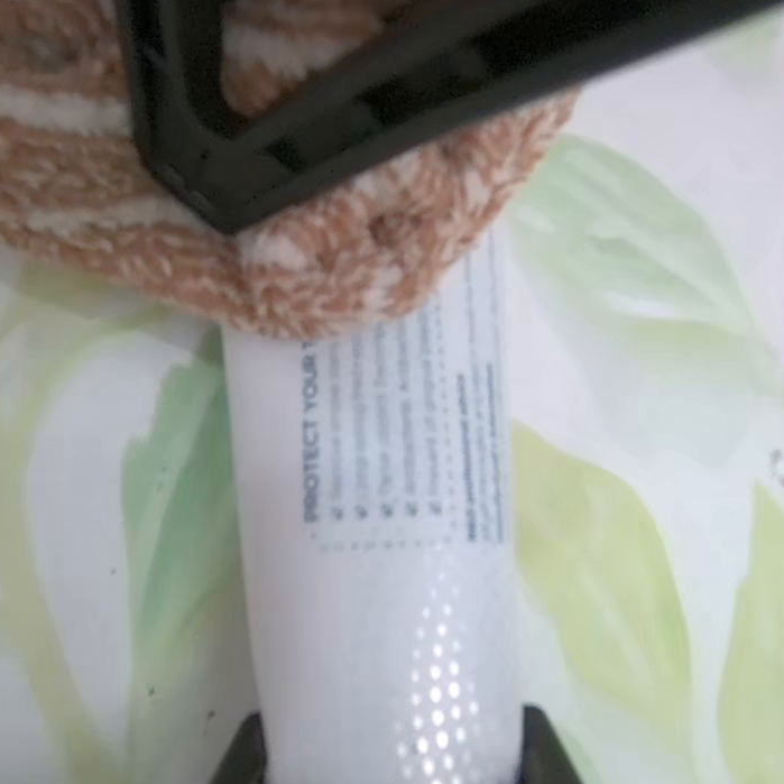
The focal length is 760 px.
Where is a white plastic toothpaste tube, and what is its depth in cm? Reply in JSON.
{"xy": [367, 423], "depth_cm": 8.8}
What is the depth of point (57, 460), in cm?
10.0
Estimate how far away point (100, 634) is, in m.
0.097
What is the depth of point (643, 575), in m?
0.111
